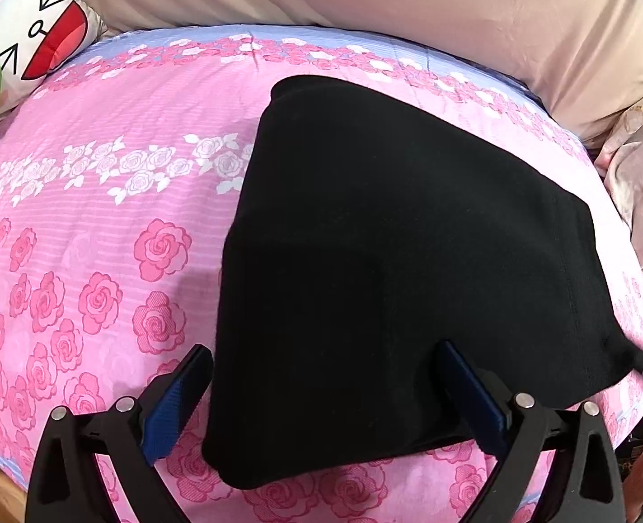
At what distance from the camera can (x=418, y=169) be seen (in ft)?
0.46

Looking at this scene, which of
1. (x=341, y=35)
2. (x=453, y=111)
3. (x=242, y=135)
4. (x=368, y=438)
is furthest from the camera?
(x=341, y=35)

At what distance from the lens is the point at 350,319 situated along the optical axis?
105 millimetres

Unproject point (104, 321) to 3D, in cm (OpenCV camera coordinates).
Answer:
(-12.1, 3.3, 11.8)

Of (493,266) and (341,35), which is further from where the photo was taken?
(341,35)

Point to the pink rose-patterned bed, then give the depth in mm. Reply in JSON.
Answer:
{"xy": [99, 240], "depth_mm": 138}

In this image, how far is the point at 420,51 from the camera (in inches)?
15.51

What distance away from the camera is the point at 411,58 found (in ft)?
1.25

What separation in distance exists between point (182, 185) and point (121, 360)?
11.9 centimetres

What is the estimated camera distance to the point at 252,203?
0.13m

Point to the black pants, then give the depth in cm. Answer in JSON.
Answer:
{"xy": [392, 263], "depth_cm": 11.7}

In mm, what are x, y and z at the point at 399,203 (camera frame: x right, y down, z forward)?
(38, -28, 130)

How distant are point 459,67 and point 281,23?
0.36 metres

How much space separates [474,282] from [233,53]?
1.313 feet

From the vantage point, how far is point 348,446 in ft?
0.28

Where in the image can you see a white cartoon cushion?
[40,28]

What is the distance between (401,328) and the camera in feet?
0.35

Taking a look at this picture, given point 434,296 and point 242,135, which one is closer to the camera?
point 434,296

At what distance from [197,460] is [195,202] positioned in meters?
0.15

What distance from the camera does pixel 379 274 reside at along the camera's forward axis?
0.11 meters

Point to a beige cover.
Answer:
[415, 23]
